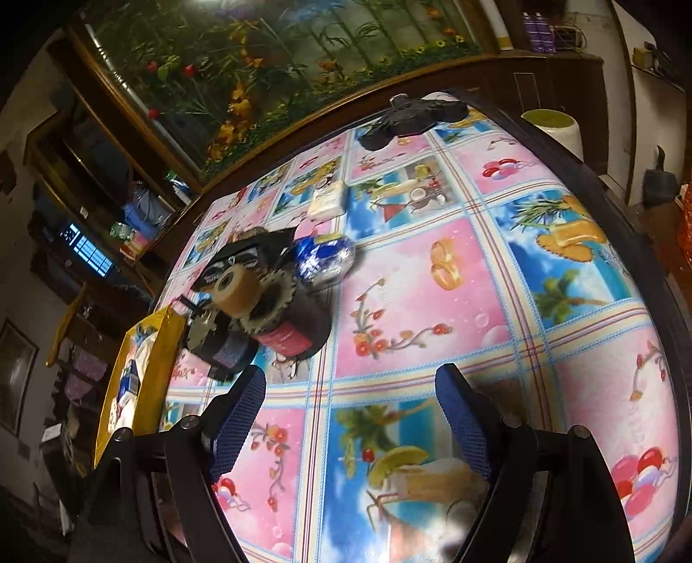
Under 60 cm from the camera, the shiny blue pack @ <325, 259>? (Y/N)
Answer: Y
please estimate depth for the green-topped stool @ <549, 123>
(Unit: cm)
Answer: Along the camera's viewing axis, the green-topped stool @ <549, 123> is 68.8 cm out.
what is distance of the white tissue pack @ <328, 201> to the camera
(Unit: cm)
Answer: Relative to the camera, the white tissue pack @ <328, 201> sits at a depth of 35.3 cm.
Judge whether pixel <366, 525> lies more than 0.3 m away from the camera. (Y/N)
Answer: N
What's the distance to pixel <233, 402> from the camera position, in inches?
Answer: The depth of pixel <233, 402> is 3.3 in.
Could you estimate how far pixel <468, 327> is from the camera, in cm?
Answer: From the lens, pixel <468, 327> is about 16.6 cm away.
